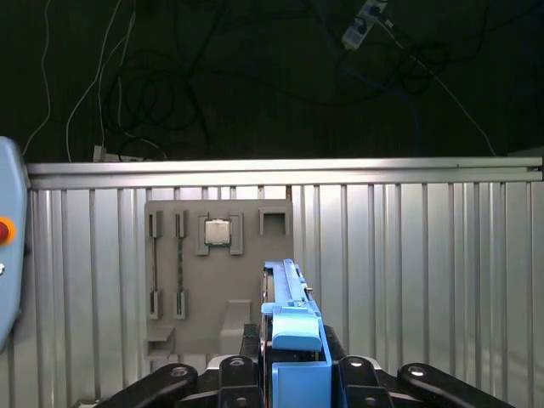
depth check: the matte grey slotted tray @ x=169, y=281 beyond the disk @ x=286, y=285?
yes
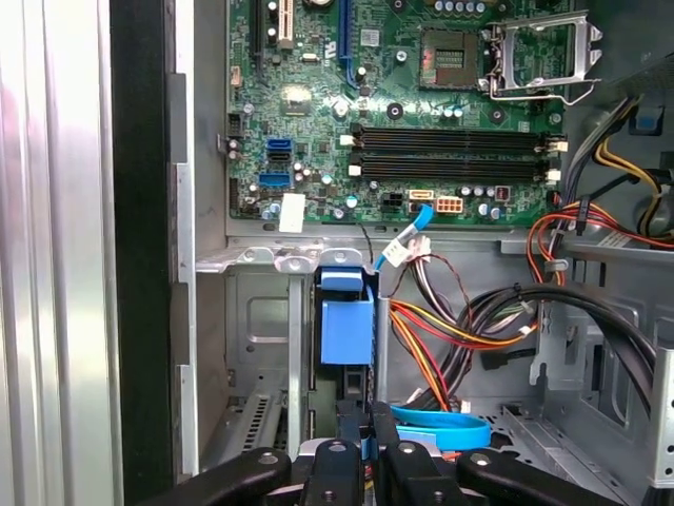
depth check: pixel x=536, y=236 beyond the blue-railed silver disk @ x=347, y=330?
yes
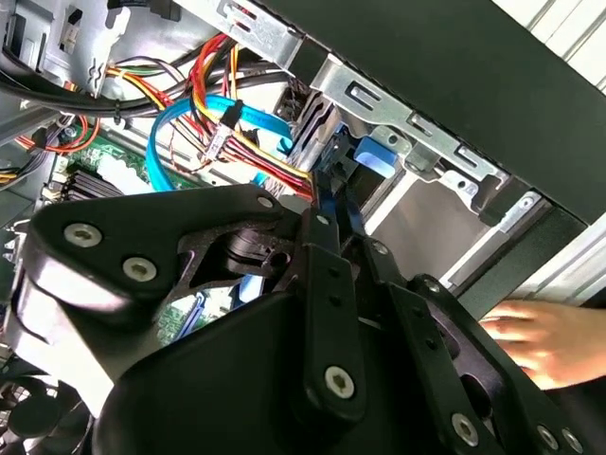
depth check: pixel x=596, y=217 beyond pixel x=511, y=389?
yes
